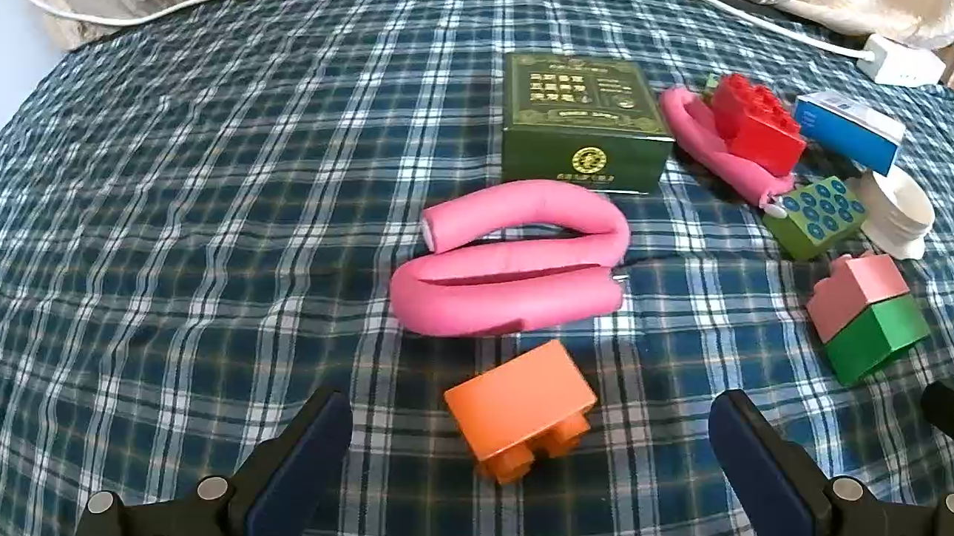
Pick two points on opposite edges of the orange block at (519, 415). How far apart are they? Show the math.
True size ≈ 3.2 cm
Opposite edges: (466, 443), (587, 382)
Size in the image = √((587 − 466)² + (443 − 382)²) = 136 px
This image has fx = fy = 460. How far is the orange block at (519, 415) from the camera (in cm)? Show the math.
Depth = focal length × true size ÷ size in the image = 460 × 3.2 ÷ 136 = 10.8 cm
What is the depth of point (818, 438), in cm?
12.7
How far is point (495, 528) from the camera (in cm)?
10.8
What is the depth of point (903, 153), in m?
0.26
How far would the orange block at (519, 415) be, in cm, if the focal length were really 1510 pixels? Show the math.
Depth = focal length × true size ÷ size in the image = 1510 × 3.2 ÷ 136 = 35.5 cm
